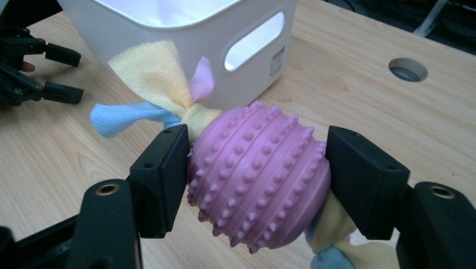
so where's the pink spiked bone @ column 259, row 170 relative to the camera? x, y, z please, in mm, axes x right, y down, z forward. (7, 12, 81)
